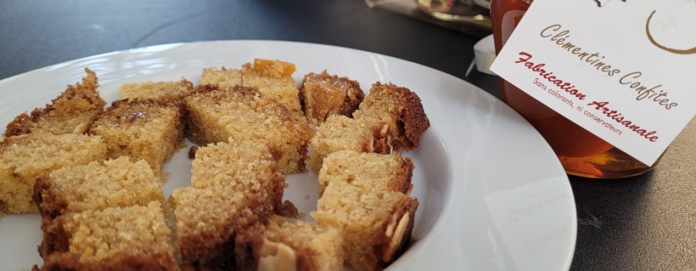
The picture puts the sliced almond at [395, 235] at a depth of 7.1 inches.
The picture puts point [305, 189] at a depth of 8.8 inches.
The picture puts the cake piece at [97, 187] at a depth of 7.7 inches.
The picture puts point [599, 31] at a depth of 7.7 inches.
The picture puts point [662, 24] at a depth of 7.3 inches.
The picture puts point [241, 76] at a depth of 10.3 inches.
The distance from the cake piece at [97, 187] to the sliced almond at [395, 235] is 3.6 inches.
